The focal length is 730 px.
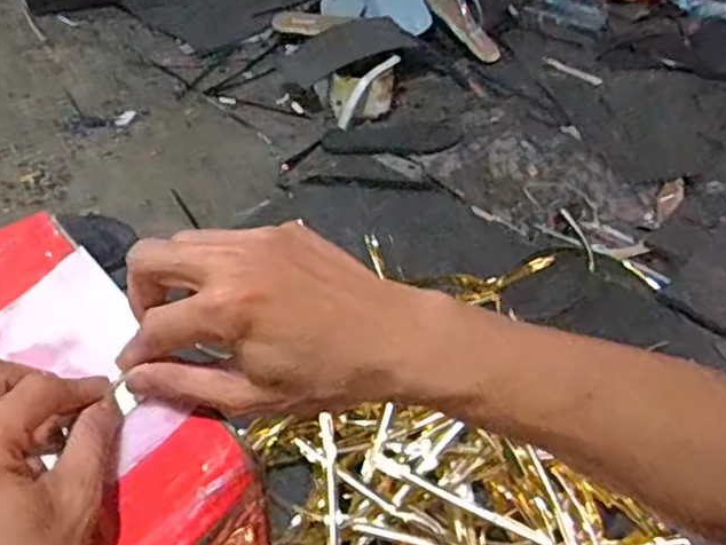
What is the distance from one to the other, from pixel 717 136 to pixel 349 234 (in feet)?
2.36

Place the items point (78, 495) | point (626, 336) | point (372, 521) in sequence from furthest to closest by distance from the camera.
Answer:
point (626, 336) > point (372, 521) > point (78, 495)

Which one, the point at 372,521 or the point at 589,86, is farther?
the point at 589,86

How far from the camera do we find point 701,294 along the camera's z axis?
41.72 inches

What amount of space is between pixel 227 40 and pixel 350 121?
0.40 meters

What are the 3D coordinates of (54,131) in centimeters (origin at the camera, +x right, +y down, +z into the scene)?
(-55.8, -25.5, 130.0)

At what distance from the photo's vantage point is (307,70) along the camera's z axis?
4.730 feet

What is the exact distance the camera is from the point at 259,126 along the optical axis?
1.32 meters

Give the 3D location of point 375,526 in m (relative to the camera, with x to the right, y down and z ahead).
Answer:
(0.012, 0.266, 0.766)

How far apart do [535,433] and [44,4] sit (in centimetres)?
161.5

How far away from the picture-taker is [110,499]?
13.24 inches

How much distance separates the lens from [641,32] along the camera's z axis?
155.7 centimetres

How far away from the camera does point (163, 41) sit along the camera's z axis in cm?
151.5

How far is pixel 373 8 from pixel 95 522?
139.3 cm

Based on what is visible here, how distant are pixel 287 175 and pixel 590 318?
0.53 metres

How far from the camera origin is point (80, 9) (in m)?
1.59

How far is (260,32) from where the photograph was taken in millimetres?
1528

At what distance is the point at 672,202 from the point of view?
1196 millimetres

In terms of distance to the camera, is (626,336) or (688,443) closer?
(688,443)

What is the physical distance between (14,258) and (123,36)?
123.4 centimetres

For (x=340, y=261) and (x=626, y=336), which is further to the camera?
(x=626, y=336)

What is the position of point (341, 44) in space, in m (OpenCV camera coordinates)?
(-0.043, -0.452, 1.443)

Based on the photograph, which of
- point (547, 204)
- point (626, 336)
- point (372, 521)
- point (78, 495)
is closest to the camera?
point (78, 495)
